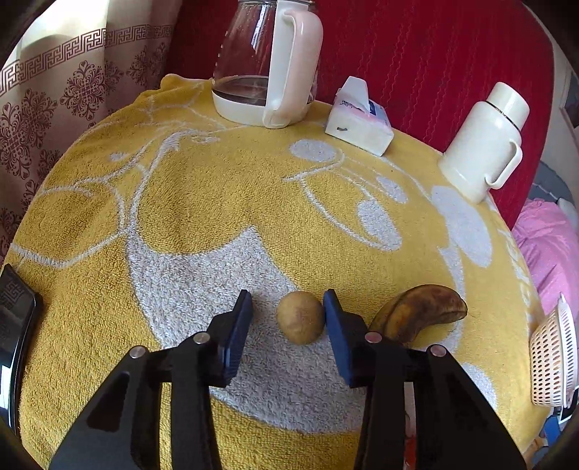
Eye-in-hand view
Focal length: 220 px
is the small round brown fruit near [300, 317] more than 0.4 inches across
Yes

Horizontally in the image, is the small round brown fruit near [300, 317] on the left or the right of the browned banana?
Left

If the tissue pack stays put, does the small round brown fruit near [300, 317] need a nudge closer to the camera or farther from the camera to meet it?
Farther

